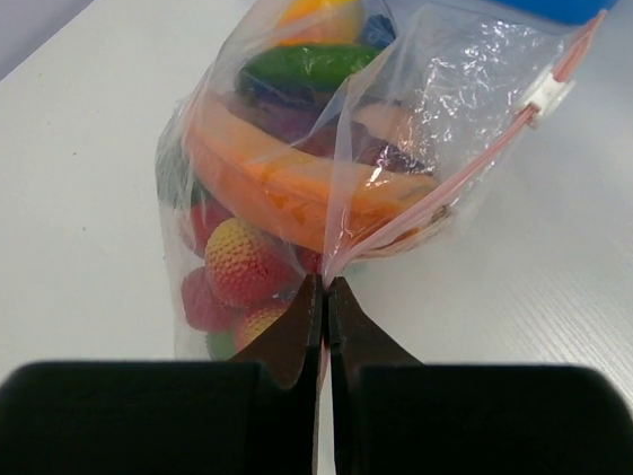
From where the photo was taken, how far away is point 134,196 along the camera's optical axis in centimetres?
42.2

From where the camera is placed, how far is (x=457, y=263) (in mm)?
298

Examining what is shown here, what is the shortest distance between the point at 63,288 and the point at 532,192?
41.4 cm

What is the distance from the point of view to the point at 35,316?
1.396 ft

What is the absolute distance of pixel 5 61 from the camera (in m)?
0.548

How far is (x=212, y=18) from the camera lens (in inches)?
17.77

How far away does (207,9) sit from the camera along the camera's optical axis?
0.459 m

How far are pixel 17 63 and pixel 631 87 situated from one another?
25.84 inches

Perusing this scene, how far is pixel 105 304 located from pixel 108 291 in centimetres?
1.1

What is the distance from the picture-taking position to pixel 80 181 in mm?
455

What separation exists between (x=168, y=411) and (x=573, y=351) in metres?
0.287

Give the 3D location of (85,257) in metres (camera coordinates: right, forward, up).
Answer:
(-0.218, 0.423, -0.019)

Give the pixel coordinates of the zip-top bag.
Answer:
(344, 147)

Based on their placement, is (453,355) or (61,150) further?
(61,150)

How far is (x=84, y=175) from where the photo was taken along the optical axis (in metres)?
0.455

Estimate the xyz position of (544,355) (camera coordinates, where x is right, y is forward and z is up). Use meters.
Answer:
(0.140, 0.264, -0.073)

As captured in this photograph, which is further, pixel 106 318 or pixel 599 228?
pixel 106 318

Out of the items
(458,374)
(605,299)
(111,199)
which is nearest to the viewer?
(458,374)
